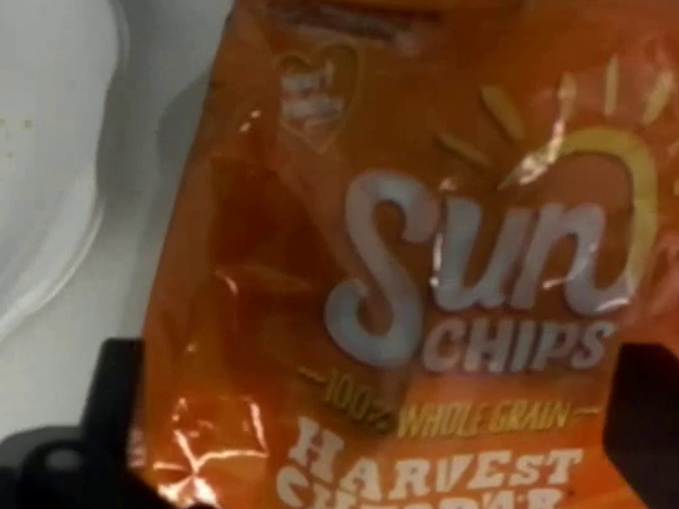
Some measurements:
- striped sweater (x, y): Not in the image.
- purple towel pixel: Can't see any purple towel.
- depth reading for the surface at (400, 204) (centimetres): 15.6
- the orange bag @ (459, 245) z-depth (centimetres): 15.6
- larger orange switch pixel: Not in view.
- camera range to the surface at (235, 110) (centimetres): 17.1
